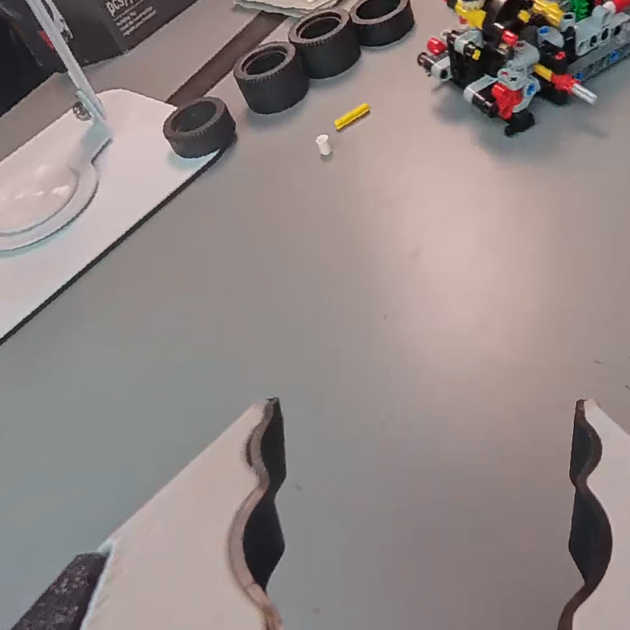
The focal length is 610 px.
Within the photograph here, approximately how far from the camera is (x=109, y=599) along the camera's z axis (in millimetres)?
83

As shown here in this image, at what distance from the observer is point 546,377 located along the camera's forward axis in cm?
23.9

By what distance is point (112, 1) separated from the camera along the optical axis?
1.901ft

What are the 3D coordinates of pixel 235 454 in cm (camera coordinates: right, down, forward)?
(-1.4, 2.7, 11.6)

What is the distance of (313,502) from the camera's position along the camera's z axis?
239 millimetres

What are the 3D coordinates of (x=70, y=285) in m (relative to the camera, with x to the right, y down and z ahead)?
(-0.134, -0.009, 0.404)

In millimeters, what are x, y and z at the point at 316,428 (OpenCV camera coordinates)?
(2, 50, 265)

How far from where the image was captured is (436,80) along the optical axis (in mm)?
413

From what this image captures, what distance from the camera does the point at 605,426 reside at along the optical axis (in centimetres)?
11.3

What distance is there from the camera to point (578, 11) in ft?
1.156

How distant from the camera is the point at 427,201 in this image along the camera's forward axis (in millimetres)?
341

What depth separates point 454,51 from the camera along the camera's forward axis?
37.3 cm
